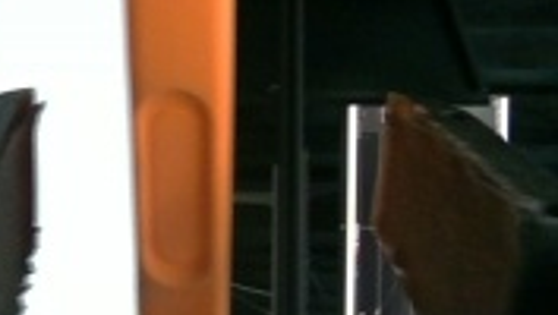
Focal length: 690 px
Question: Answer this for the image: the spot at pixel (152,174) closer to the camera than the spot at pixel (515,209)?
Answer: nope

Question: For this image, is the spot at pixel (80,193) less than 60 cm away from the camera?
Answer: yep

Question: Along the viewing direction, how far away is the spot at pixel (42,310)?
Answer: roughly 27 cm

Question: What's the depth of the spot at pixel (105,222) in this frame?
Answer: roughly 35 cm

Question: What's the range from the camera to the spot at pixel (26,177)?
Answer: roughly 9 cm

